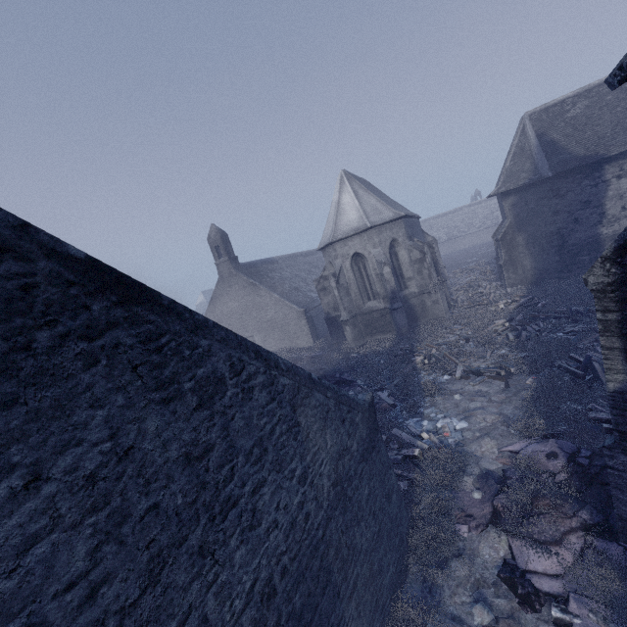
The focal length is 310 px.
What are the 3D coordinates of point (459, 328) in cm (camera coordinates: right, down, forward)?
(867, 90, 1856)

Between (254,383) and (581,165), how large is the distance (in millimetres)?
24285

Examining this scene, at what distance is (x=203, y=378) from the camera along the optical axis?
327 centimetres

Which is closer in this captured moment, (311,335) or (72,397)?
(72,397)

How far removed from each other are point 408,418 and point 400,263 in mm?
12845

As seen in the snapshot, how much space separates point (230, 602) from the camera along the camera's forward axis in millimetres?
3000

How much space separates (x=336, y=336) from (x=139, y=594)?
73.7 ft

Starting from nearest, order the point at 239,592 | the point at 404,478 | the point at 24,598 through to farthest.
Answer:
the point at 24,598
the point at 239,592
the point at 404,478

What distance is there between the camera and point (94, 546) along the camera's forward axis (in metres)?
2.22

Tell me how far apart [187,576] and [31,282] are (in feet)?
8.88

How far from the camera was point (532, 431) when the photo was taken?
8344mm

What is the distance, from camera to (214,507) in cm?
306

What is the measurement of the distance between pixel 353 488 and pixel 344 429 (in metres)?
0.96

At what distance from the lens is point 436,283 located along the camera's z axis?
20594mm

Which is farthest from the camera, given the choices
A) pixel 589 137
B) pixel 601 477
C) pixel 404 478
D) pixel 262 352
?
pixel 589 137

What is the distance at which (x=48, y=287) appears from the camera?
232 centimetres

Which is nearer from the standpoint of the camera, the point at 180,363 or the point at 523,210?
the point at 180,363

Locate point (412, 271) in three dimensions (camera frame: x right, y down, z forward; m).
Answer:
(6.78, -2.84, 21.38)

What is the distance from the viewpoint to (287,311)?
2770cm

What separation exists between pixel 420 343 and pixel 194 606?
55.3 ft

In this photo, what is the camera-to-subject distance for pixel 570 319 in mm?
14500

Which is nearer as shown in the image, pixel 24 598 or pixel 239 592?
pixel 24 598

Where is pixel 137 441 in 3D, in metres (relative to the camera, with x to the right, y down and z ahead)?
(-1.46, 1.06, 2.61)
